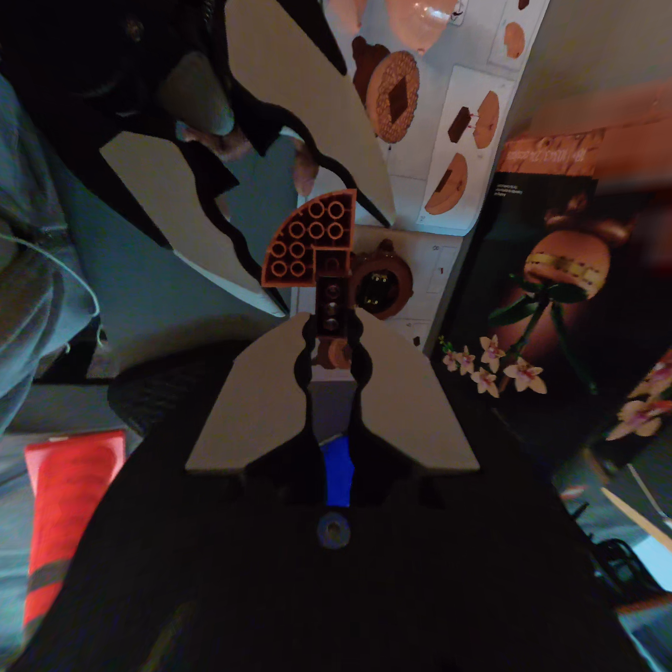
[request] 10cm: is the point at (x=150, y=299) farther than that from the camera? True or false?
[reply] true
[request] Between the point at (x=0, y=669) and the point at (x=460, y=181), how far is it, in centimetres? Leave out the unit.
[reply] 419.4
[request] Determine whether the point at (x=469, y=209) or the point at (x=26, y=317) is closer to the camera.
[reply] point at (x=26, y=317)
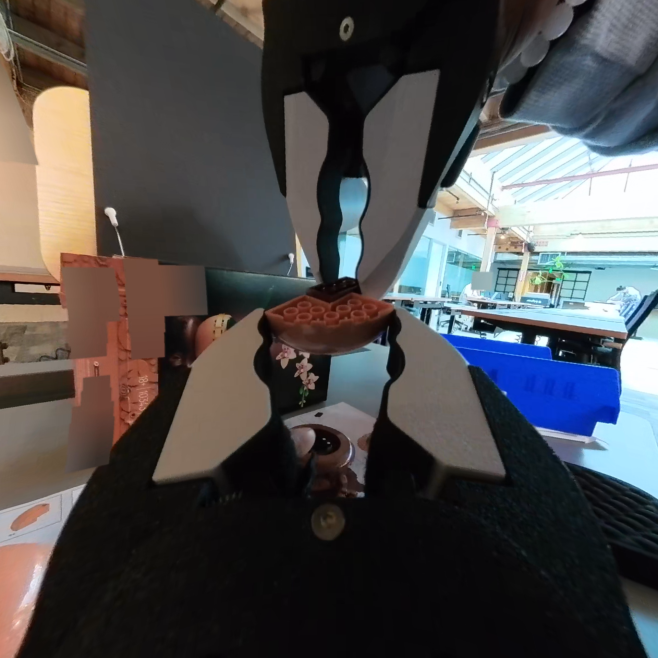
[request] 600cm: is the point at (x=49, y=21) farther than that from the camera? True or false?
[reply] false
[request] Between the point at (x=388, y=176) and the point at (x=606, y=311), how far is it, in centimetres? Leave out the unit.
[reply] 429.6
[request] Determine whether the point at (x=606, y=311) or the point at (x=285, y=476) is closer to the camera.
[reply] point at (x=285, y=476)
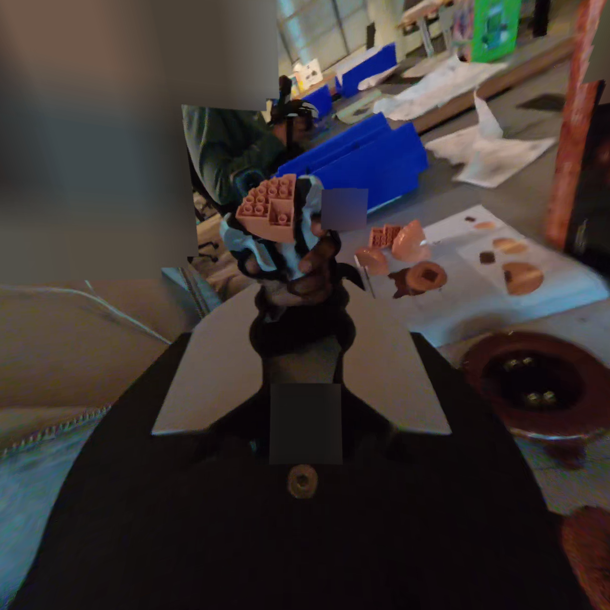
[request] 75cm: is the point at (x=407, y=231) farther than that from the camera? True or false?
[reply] false
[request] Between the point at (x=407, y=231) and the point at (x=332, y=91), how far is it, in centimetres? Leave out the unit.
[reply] 159.3
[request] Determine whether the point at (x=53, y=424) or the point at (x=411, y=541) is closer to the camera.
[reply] point at (x=411, y=541)
